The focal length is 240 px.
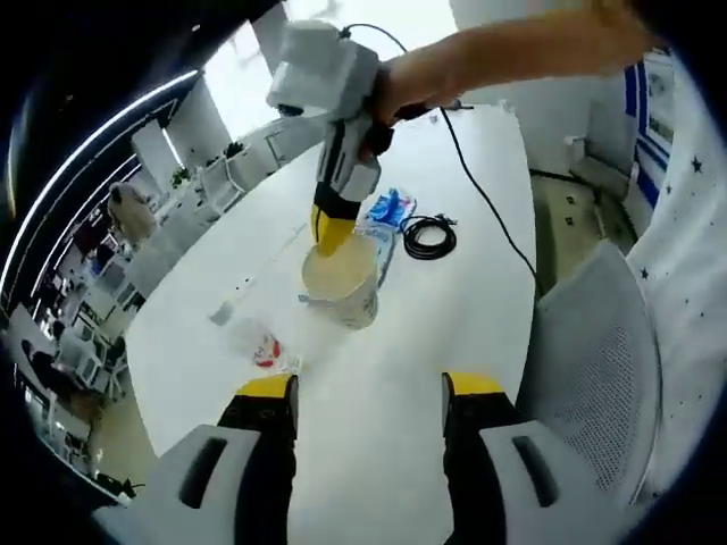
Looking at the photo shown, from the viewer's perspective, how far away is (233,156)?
107.03 inches

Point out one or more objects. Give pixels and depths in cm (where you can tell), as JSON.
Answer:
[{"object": "white table", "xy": [375, 341], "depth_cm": 35.2}, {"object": "black cord", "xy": [482, 193]}, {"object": "grey mesh chair", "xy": [591, 363]}, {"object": "blue packet", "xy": [386, 215], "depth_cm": 53.3}, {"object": "translucent cup", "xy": [342, 282], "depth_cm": 20.0}, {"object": "red label", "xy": [264, 344], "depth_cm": 27.0}]

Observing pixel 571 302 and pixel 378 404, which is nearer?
pixel 571 302

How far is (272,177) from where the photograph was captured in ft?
3.660

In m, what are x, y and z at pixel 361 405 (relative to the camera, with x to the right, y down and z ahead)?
(-0.012, 0.184, 0.286)

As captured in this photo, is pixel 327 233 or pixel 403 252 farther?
pixel 403 252

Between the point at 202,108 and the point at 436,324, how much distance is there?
5533 mm

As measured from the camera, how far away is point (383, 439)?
246mm

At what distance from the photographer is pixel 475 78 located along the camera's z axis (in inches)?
5.31

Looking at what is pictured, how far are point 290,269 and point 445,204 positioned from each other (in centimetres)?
39.8

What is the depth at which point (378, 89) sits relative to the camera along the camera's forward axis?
14.4cm

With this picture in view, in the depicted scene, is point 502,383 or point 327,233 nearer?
point 327,233

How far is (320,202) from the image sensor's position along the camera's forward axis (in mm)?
212

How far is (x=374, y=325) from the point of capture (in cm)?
37.3

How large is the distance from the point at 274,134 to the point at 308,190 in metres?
2.605

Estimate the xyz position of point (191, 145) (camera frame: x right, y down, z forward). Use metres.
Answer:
(-4.344, -3.000, 3.995)

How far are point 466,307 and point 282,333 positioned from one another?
32.1 centimetres

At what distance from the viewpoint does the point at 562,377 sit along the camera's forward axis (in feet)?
0.591
